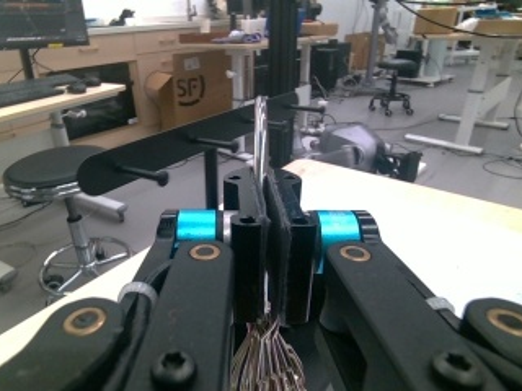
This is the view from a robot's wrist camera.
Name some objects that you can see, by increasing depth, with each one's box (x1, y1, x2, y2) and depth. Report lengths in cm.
1. black round stool: [3, 145, 130, 297]; 98.2 cm
2. black computer mouse: [67, 81, 86, 94]; 143.5 cm
3. black computer mouse: [83, 77, 101, 86]; 151.0 cm
4. cardboard box: [413, 7, 458, 34]; 216.9 cm
5. white standing desk: [181, 36, 331, 152]; 217.1 cm
6. cardboard box: [178, 31, 230, 44]; 229.9 cm
7. white standing desk: [406, 33, 519, 155]; 232.5 cm
8. cardboard box: [300, 21, 338, 36]; 247.7 cm
9. cardboard box: [145, 51, 232, 130]; 254.7 cm
10. black office chair: [369, 59, 418, 116]; 319.6 cm
11. cardboard box: [344, 33, 385, 70]; 426.9 cm

